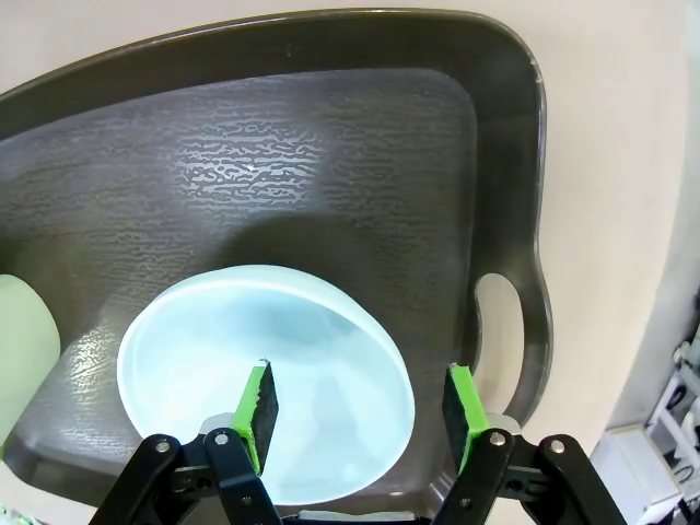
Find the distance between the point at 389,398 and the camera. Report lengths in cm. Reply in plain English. Around 13.7 centimeters.
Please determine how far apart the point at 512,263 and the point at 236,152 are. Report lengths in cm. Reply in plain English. About 12.0 centimeters apart.
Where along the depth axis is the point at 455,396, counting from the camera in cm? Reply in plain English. The camera is 11.9 centimeters from the point at 455,396.
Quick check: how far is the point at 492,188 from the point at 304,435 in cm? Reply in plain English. Around 12.7 centimeters.
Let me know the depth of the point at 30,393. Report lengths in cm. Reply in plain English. Looks like 15.6 centimeters.
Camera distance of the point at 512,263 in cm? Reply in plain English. 15.3 centimeters.
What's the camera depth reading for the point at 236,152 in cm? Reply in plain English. Maybe 14.9 centimeters.
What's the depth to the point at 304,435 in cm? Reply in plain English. 15.5 centimeters from the camera.
